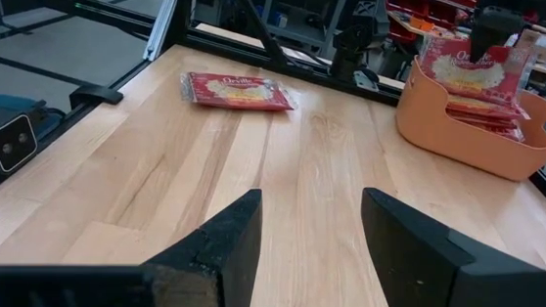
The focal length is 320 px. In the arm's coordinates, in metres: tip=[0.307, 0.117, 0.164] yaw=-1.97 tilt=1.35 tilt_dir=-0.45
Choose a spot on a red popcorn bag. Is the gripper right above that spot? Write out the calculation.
Red popcorn bag: pixel (227, 91)
Spot straight below the gripper: below the picture
Gap right in the picture ≈ -0.066 m
Gap up in the picture ≈ 0.382 m
Picture right, in the arm's axes = (cos(yaw), sin(yaw)) = (cos(-1.97), sin(-1.97)) = (-0.389, -0.921)
Picture up, in the arm's axes = (-sin(yaw), cos(yaw)) = (0.921, -0.389)
Move = gap right × picture right + gap up × picture up = -0.066 × (-0.389, -0.921) + 0.382 × (0.921, -0.389) = (0.377, -0.088) m
Goal = tip + move = (0.307, 0.117) + (0.377, -0.088) = (0.684, 0.029) m
Length of the move = √(0.377² + (-0.088)²) = 0.387 m
Lined up (within 0.02 m)? 0.387 ≥ 0.02, so no
